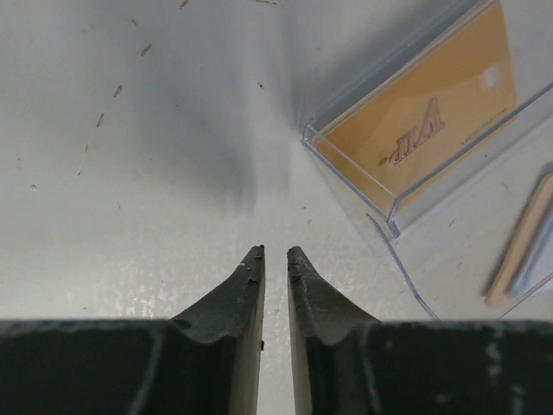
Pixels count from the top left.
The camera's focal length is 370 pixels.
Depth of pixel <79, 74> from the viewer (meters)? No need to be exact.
0.11m
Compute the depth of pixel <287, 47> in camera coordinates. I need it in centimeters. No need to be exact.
13cm
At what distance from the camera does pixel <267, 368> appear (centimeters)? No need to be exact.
22cm
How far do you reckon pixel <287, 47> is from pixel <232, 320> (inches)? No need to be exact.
4in
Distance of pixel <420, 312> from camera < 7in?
no
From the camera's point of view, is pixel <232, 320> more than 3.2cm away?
yes
